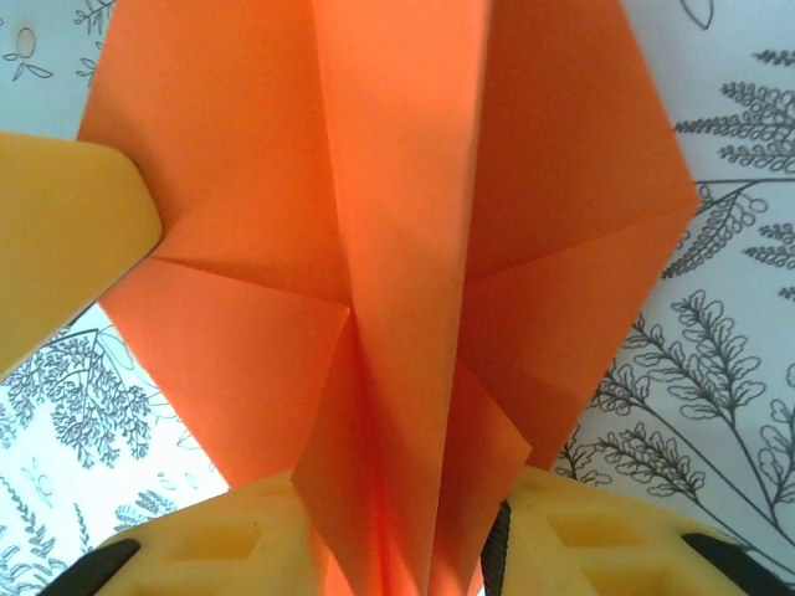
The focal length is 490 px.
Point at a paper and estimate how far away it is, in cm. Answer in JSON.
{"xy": [321, 183], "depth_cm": 7.9}
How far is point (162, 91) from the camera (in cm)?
7.4
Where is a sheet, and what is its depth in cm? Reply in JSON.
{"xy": [686, 428], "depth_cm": 8.1}
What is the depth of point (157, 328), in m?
0.080
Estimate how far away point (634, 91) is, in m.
0.074
